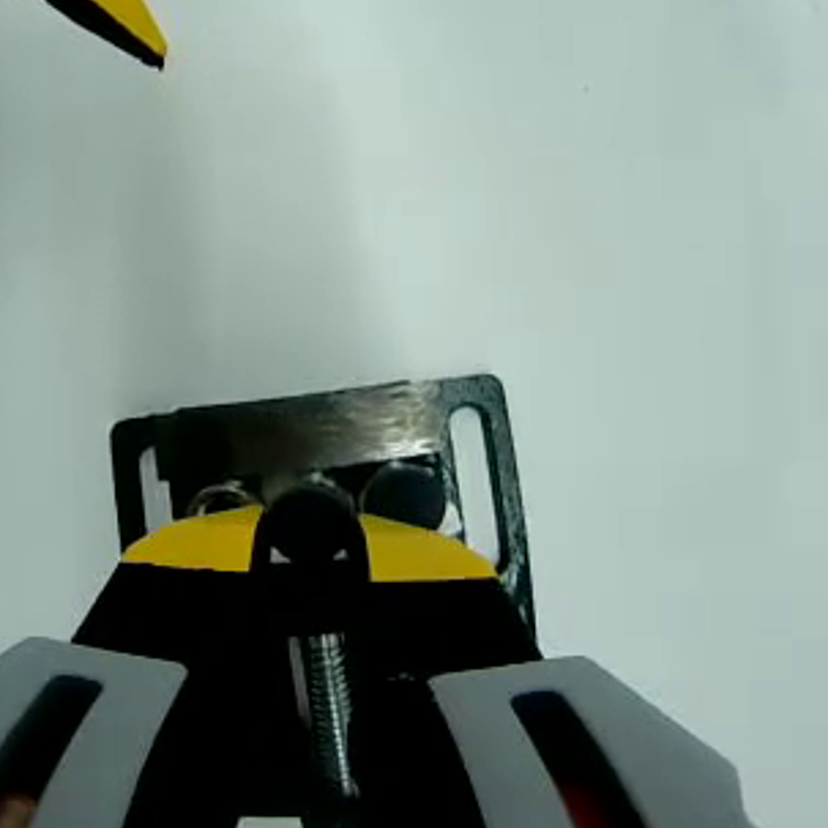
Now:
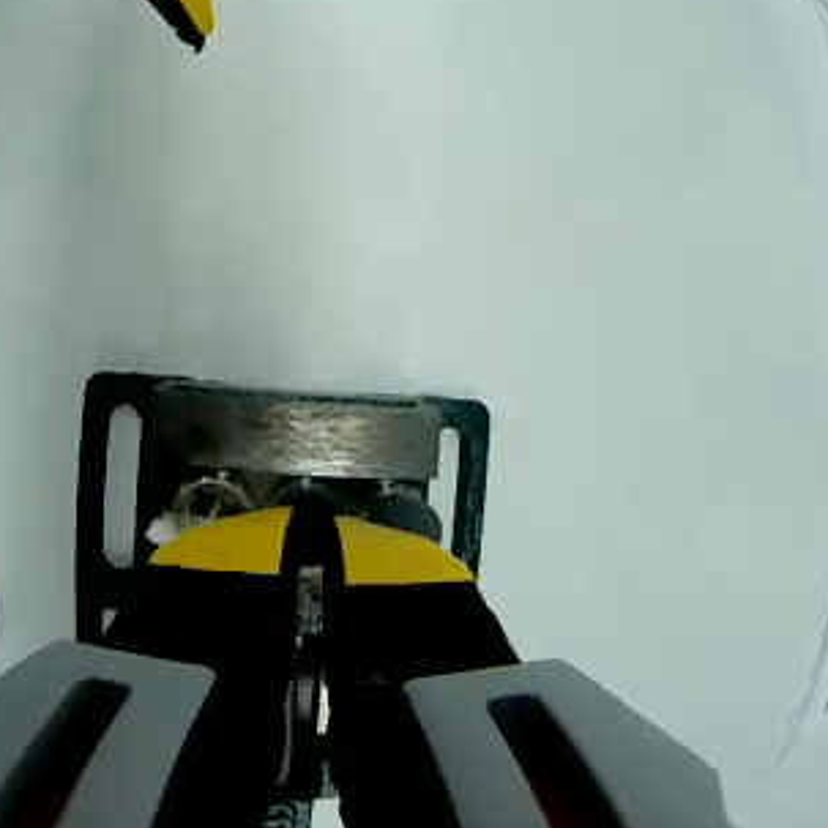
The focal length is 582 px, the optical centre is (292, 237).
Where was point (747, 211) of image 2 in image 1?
[729, 126]
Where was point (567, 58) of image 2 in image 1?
[510, 28]
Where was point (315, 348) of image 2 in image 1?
[320, 351]
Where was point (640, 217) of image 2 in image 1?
[617, 158]
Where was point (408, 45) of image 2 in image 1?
[354, 55]
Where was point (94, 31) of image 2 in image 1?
[70, 111]
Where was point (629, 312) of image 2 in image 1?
[627, 252]
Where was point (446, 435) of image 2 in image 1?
[463, 414]
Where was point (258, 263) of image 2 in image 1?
[252, 284]
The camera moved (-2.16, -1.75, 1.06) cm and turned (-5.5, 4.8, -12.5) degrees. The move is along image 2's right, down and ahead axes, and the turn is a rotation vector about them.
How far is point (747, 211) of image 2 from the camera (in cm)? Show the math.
In image 1: (729, 126)
Lens distortion: too large to triangulate
Depth ≈ 21.7 cm
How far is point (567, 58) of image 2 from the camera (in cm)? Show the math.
In image 1: (510, 28)
Lens distortion: too large to triangulate
Depth ≈ 23.0 cm
